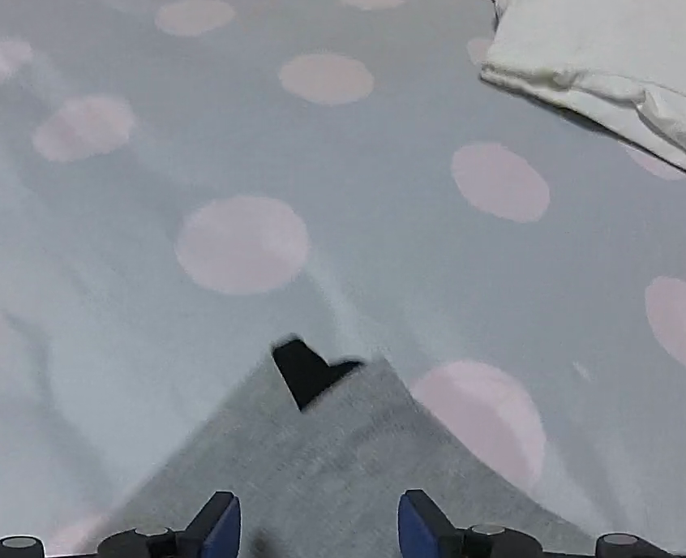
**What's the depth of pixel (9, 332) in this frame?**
around 0.250 meters

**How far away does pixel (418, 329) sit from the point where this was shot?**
around 0.286 meters

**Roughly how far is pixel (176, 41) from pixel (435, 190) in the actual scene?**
around 0.245 meters

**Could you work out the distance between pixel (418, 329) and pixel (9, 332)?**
around 0.194 meters

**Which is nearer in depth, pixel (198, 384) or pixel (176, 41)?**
pixel (198, 384)

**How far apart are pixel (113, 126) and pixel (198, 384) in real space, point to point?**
around 0.199 meters

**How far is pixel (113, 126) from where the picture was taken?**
around 0.359 meters

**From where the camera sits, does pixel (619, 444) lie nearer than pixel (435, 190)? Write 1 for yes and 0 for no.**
1

